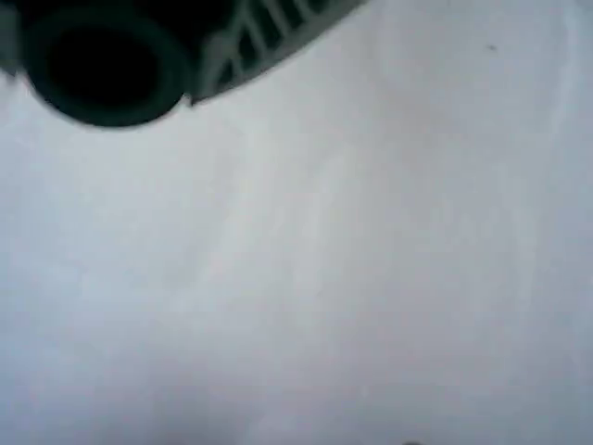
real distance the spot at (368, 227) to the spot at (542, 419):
16.6 centimeters
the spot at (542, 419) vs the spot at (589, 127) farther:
The spot at (542, 419)
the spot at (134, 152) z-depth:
21.0 centimeters
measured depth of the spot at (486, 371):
24.6 centimeters
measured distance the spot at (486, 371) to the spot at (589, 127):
14.3 centimeters
